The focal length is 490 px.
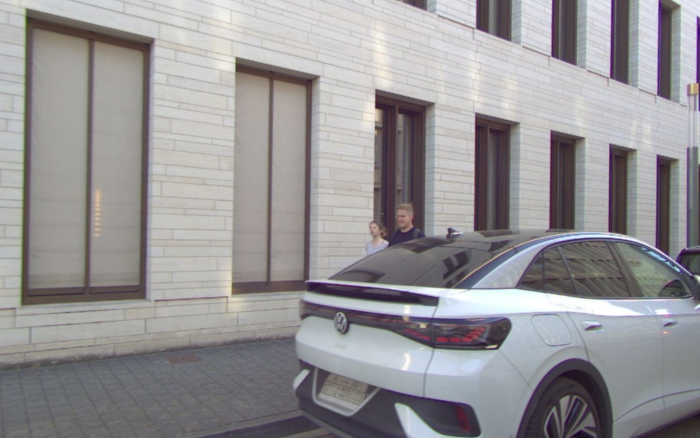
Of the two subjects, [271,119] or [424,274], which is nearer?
[424,274]

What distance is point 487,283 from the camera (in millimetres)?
2841

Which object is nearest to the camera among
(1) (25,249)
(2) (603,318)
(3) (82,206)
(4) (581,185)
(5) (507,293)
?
(5) (507,293)

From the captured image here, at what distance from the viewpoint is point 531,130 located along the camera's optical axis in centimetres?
1049

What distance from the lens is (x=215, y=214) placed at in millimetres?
6187

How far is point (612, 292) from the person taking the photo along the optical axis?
3.58 metres

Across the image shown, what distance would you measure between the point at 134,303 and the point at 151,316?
0.25m

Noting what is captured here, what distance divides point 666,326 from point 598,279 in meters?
0.73

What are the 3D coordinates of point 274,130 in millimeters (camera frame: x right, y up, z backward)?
(-1090, 1209, -7006)

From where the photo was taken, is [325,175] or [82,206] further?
[325,175]

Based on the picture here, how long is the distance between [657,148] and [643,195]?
1467 mm

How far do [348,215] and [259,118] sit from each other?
191 cm

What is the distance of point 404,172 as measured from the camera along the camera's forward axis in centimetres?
892

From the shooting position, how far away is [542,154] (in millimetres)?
10730

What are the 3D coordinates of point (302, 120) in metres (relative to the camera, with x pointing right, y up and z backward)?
(-0.72, 1.40, -7.31)

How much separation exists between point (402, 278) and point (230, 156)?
159 inches

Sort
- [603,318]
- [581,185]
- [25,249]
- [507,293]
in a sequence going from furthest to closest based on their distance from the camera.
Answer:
[581,185], [25,249], [603,318], [507,293]

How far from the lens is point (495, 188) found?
10361mm

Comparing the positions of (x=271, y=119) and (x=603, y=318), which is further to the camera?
(x=271, y=119)

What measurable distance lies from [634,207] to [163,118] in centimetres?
1196

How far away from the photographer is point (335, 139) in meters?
7.37

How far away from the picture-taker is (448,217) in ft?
29.1

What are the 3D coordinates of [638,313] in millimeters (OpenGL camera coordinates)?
(1948, -620, -3557)
